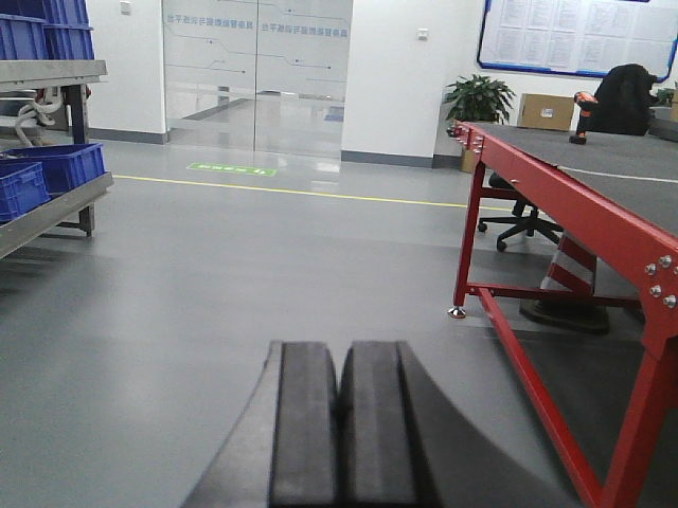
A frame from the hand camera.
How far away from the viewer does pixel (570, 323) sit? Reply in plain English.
Pixel (570, 323) is at a depth of 2.14 metres.

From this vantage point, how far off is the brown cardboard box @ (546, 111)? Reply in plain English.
The camera depth at the brown cardboard box @ (546, 111) is 2.34 metres.

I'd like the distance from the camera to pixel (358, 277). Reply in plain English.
The image puts pixel (358, 277) at a depth of 2.46 metres.

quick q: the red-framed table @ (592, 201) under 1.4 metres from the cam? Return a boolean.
True

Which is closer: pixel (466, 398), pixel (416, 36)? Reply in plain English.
Between pixel (416, 36) and pixel (466, 398), the nearer to the camera turns out to be pixel (466, 398).

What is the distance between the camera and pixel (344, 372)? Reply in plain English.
The z-distance from the camera to pixel (344, 372) is 0.11 metres.

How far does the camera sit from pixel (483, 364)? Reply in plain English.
Looking through the camera, pixel (483, 364) is about 1.85 metres away.

